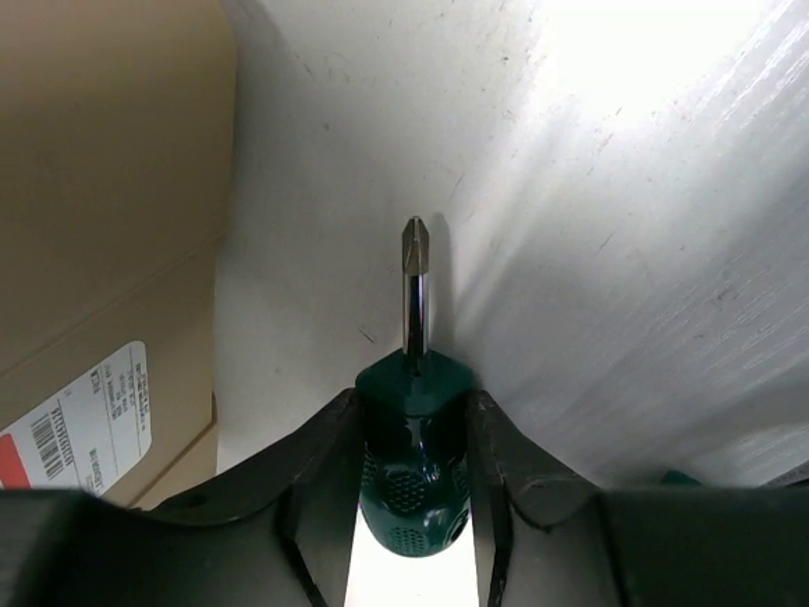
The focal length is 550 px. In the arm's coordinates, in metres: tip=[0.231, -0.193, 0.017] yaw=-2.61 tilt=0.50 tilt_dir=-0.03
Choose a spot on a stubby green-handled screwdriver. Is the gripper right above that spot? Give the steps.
Stubby green-handled screwdriver: at (415, 497)
Spot straight below the gripper: (415, 400)
Error right in the picture: about 0.011 m
Error up in the picture: about -0.009 m
Picture right, in the arm's axes = (cos(yaw), sin(yaw)) = (cos(-2.61), sin(-2.61)) = (-0.862, -0.507)
Picture up, in the arm's axes = (-sin(yaw), cos(yaw)) = (0.507, -0.862)
Move = error right * picture right + error up * picture up = 0.011 * (-0.862, -0.507) + (-0.009) * (0.507, -0.862) = (-0.014, 0.002) m
New position = tip + move = (0.231, -0.193) + (-0.014, 0.002) = (0.217, -0.191) m
Distance to move = sqrt((-0.014)^2 + 0.002^2) = 0.014 m
Lined up (within 0.02 m)? 0.014 < 0.02, so yes
